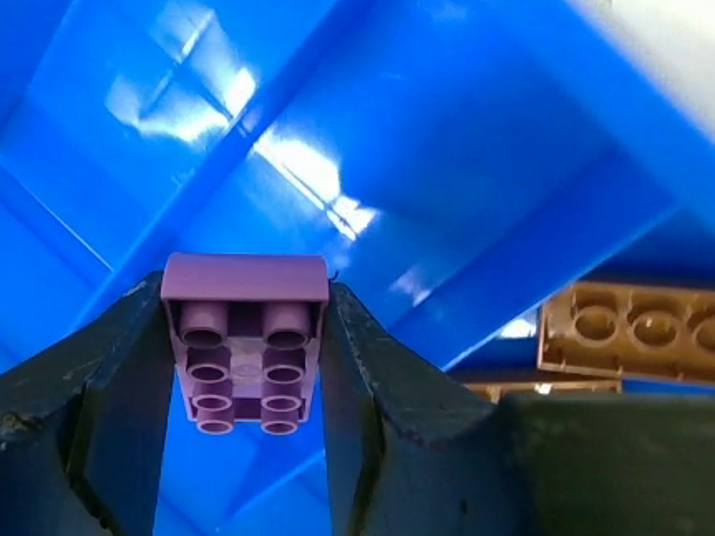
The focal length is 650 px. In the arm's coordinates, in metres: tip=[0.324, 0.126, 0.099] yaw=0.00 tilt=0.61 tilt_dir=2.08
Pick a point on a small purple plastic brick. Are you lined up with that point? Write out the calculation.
Small purple plastic brick: pixel (246, 314)
Going straight down, the gripper lands at: (247, 292)
Error right in the picture ≈ 0.006 m
Error up in the picture ≈ 0.004 m
Picture right, in the arm's axes = (cos(yaw), sin(yaw)) = (cos(0.00), sin(0.00)) = (1.000, 0.000)
Picture up, in the arm's axes = (-sin(yaw), cos(yaw)) = (0.000, 1.000)
Move = error right · picture right + error up · picture up = 0.006 · (1.000, 0.000) + 0.004 · (0.000, 1.000) = (0.006, 0.004) m
New position = tip + move = (0.324, 0.126) + (0.006, 0.004) = (0.330, 0.130) m
Length of the move = √(0.006² + 0.004²) = 0.007 m
Lined up (within 0.02 m)? 0.007 < 0.02, so yes
